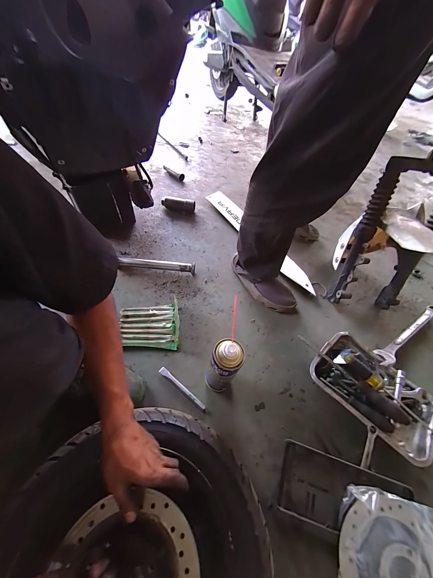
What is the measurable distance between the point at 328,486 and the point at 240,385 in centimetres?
26.0

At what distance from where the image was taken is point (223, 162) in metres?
1.288

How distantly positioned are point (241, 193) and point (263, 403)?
962mm

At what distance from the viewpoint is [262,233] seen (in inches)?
21.09

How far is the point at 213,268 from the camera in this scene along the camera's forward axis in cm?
80.1

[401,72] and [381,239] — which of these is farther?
[381,239]

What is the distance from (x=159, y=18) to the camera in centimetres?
39.6

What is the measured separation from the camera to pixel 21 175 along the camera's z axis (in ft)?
0.605

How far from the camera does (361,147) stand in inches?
15.27

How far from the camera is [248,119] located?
179.3 centimetres

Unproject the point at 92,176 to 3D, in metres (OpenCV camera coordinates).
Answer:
(-0.415, -0.378, 0.717)

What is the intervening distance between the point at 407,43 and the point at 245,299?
0.598m

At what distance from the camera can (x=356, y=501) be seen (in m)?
0.433

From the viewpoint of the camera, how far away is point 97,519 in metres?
0.331

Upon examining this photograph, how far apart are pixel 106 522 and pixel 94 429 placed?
0.138 metres

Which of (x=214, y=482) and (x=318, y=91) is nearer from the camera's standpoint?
(x=318, y=91)

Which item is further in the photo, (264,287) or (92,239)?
(264,287)

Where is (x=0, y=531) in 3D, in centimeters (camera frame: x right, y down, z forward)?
(-32.9, 36.8, 32.5)

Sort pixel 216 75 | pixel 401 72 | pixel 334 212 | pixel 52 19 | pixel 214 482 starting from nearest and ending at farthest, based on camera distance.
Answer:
pixel 52 19 < pixel 401 72 < pixel 214 482 < pixel 334 212 < pixel 216 75

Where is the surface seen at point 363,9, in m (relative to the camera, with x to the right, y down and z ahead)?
(0.136, -0.259, 0.198)

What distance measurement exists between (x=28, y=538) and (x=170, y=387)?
0.308 metres

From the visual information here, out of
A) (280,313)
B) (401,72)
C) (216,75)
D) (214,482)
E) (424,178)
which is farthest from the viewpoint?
(216,75)

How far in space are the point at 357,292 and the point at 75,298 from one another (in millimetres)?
884
